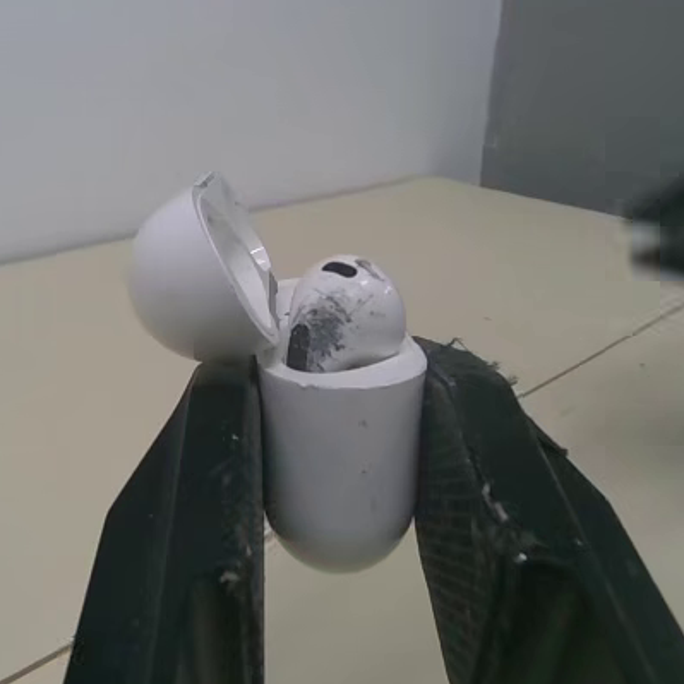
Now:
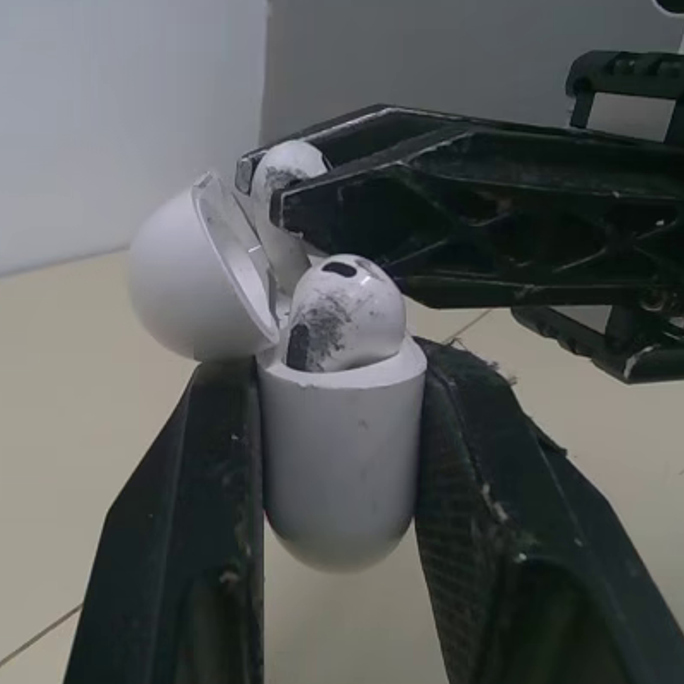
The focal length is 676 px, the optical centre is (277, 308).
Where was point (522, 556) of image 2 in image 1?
on the gripper
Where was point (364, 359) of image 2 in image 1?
moved
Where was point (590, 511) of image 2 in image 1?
on the gripper
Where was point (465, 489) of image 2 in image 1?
on the gripper
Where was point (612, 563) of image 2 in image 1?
on the gripper
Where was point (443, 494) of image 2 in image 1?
on the gripper
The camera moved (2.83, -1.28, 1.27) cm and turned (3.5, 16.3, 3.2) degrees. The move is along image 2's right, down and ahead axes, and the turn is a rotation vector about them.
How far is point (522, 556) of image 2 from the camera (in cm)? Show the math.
In image 1: it moves with the camera, so can't triangulate
Depth ≈ 5.8 cm
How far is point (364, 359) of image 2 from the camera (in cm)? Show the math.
In image 1: it moved, so can't triangulate
Depth ≈ 7.8 cm
